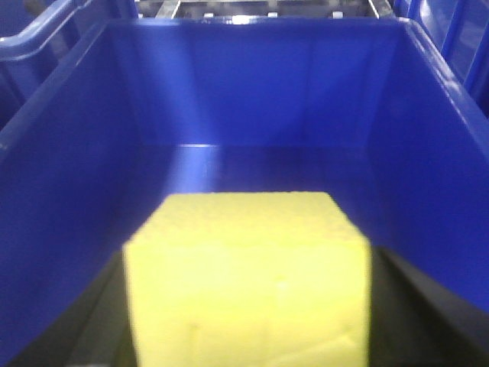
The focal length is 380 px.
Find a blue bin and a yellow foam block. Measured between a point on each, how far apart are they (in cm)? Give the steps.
Blue bin: pixel (348, 108), depth ~ 49.3 cm
Yellow foam block: pixel (243, 279), depth ~ 8.2 cm
Difference in the image plane ~ 17.3 cm
Depth difference = 49.3 - 8.2 = 41.1 cm
Distance = sqrt(difference in the image plane**2 + depth difference**2) = sqrt(17.3**2 + 41.1**2) = 44.6 cm
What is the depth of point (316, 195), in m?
0.12
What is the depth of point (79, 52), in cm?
37.6
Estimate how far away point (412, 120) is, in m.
0.38
